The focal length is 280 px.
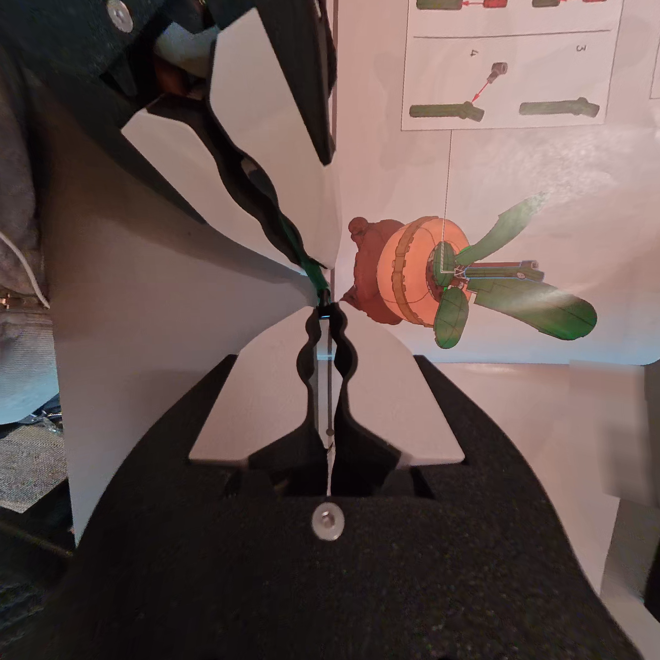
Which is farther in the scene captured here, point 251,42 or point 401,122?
point 401,122

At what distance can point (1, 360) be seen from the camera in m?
0.167

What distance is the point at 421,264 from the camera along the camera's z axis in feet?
0.493

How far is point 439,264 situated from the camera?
14.9 centimetres

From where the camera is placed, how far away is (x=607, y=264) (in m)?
0.141

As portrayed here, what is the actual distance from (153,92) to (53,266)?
0.135 m

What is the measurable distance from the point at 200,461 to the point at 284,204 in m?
0.093

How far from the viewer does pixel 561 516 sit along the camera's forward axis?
168mm

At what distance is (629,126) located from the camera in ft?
0.437

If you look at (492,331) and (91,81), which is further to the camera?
(492,331)

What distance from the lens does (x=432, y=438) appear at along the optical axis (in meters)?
0.068

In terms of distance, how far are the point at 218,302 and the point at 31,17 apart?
0.113m

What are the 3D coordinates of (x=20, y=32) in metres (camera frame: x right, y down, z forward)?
(-0.085, -0.082, 0.076)

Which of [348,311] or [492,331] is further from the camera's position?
[492,331]

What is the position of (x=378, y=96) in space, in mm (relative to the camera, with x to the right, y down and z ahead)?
(25, -117, 139)

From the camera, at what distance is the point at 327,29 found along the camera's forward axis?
95 millimetres

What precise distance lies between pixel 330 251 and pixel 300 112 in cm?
5.6
